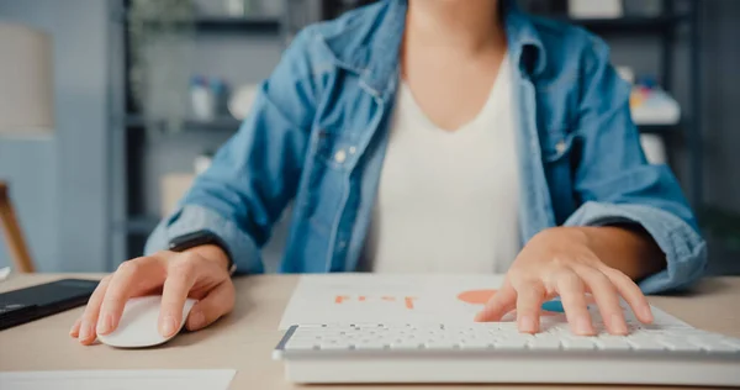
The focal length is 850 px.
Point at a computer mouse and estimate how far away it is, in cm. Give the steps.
Pixel: (142, 323)
Edges: (101, 342), (195, 300)
Size in pixels = √((195 - 101)² + (342 - 300)²) = 103 px
Physical size ≈ 6.7 cm
Distance = focal length · physical size / size in pixels = 850 · 6.7 / 103 = 55.3 cm
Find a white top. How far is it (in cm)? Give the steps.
Pixel: (448, 190)
Edges: (416, 272), (507, 57)
Size in pixels = √((507 - 416)² + (272 - 57)²) = 233 px
Physical size ≈ 24.3 cm
Distance = focal length · physical size / size in pixels = 850 · 24.3 / 233 = 88.6 cm
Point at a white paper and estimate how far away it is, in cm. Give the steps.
Pixel: (405, 300)
Edges: (290, 300), (686, 326)
Size in pixels = √((686 - 290)² + (326 - 300)²) = 397 px
Physical size ≈ 30.6 cm
Distance = focal length · physical size / size in pixels = 850 · 30.6 / 397 = 65.5 cm
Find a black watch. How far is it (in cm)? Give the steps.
Pixel: (201, 241)
Edges: (170, 240), (230, 253)
Size in pixels = √((230 - 170)² + (253 - 240)²) = 61 px
Physical size ≈ 5.0 cm
Distance = focal length · physical size / size in pixels = 850 · 5.0 / 61 = 69.7 cm
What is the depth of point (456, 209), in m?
0.883
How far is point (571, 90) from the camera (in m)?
0.895
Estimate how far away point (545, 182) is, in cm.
86.5
